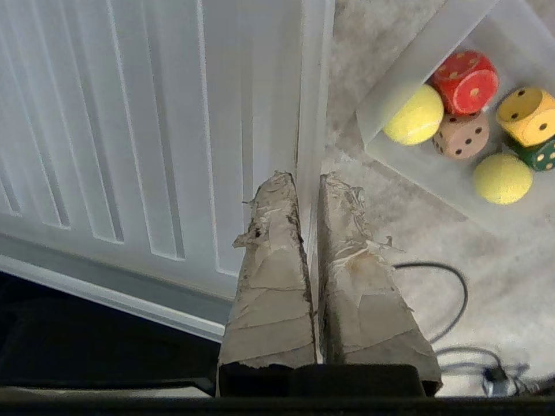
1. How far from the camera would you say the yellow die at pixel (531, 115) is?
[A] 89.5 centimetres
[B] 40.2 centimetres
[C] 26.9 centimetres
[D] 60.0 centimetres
B
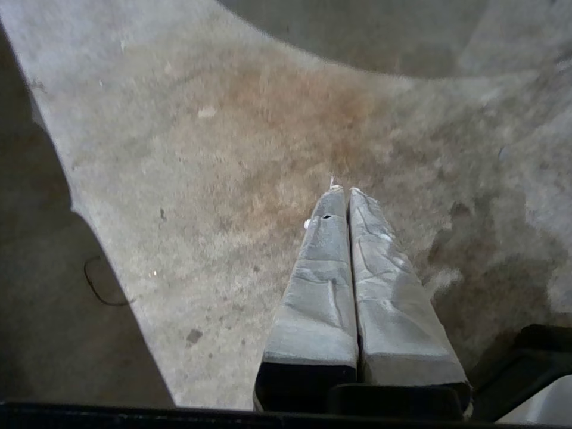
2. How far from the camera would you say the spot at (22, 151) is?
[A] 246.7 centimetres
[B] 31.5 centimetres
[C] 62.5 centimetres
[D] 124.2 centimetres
C
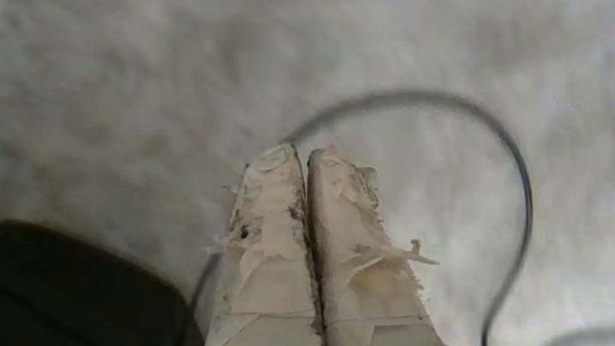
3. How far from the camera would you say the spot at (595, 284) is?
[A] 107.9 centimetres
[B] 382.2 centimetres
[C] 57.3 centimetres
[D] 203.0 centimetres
C
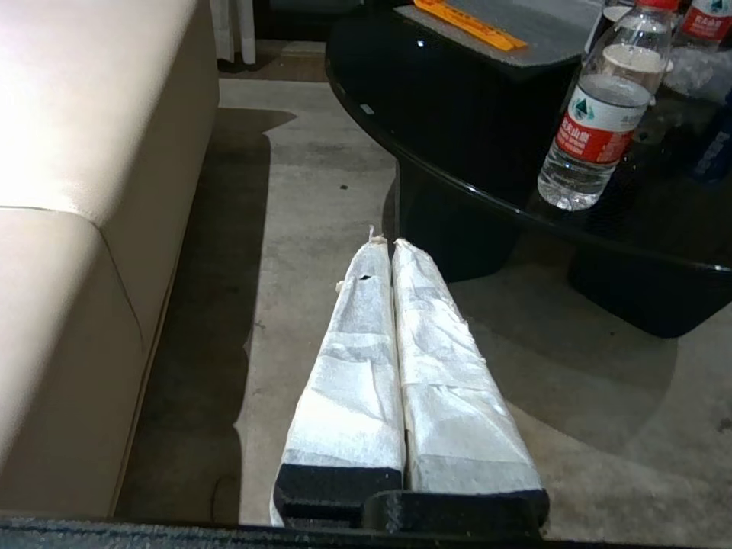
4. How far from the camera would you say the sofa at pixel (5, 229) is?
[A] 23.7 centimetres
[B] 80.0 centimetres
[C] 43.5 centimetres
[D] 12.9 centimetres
C
